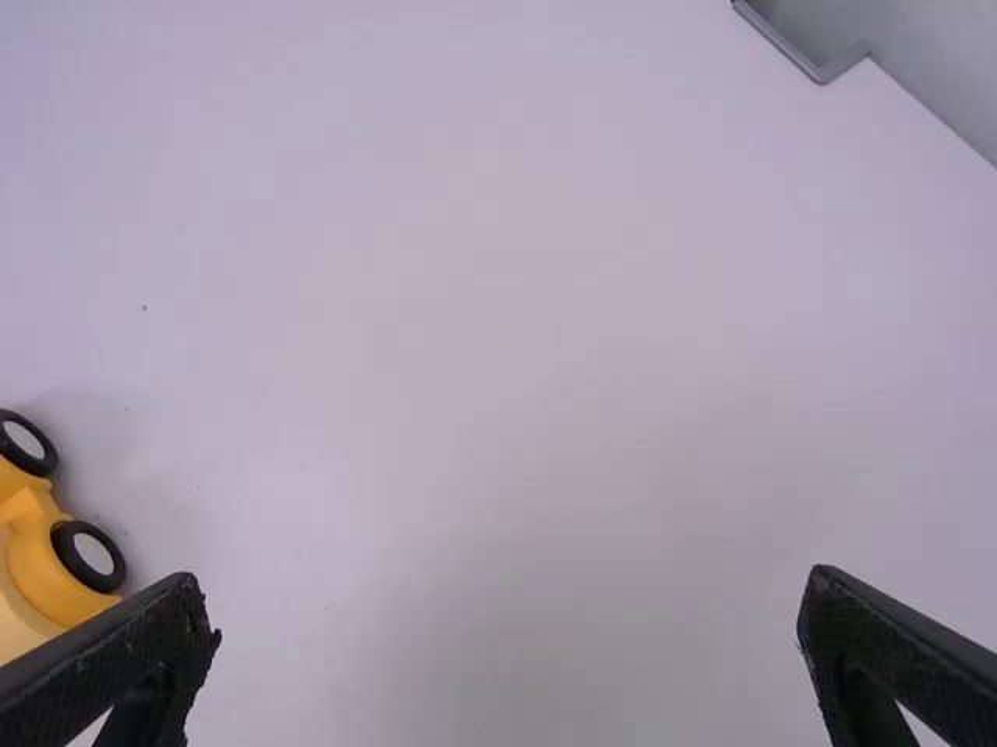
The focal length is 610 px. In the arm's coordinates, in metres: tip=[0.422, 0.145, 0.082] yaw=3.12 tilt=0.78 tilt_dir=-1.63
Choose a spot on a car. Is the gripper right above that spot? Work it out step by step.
Car: pixel (64, 571)
Spot straight below the gripper: (493, 596)
Gap right in the picture ≈ -0.129 m
Gap up in the picture ≈ 0.007 m
Picture right, in the arm's axes = (cos(yaw), sin(yaw)) = (cos(3.12), sin(3.12)) = (-1.000, 0.022)
Picture up, in the arm's axes = (-sin(yaw), cos(yaw)) = (-0.022, -1.000)
Move = gap right × picture right + gap up × picture up = -0.129 × (-1.000, 0.022) + 0.007 × (-0.022, -1.000) = (0.129, -0.010) m
Target = tip + move = (0.422, 0.145) + (0.129, -0.010) = (0.551, 0.135) m
Length of the move = √(0.129² + (-0.010)²) = 0.129 m
Lined up (within 0.02 m)? 0.129 ≥ 0.02, so no
